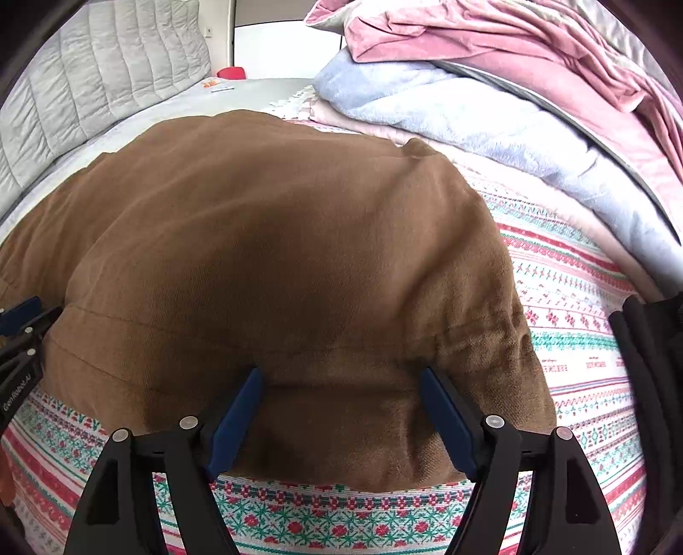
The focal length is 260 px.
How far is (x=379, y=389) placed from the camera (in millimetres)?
114

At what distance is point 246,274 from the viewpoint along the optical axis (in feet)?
0.399

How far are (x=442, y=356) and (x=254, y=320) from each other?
0.092 meters

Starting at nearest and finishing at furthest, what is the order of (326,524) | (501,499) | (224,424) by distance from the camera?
(501,499) → (224,424) → (326,524)

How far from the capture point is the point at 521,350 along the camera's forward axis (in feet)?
0.383

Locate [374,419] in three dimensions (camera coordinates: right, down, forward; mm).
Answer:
(13, 53, 107)

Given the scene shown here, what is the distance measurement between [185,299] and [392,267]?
0.107m

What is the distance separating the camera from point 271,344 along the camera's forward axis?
4.58 inches

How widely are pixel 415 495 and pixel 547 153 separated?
1.447 ft

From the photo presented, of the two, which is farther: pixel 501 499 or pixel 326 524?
pixel 326 524

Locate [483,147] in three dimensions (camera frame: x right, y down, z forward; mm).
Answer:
(201, -221, 295)

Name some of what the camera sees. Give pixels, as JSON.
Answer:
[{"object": "knit blanket", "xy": [576, 299]}]

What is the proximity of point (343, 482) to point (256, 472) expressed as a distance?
1.60 inches

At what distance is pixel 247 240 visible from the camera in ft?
0.415

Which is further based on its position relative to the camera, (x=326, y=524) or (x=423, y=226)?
(x=423, y=226)

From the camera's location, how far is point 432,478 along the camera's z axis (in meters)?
0.098

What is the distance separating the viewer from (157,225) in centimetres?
13.4

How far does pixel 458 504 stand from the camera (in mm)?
103
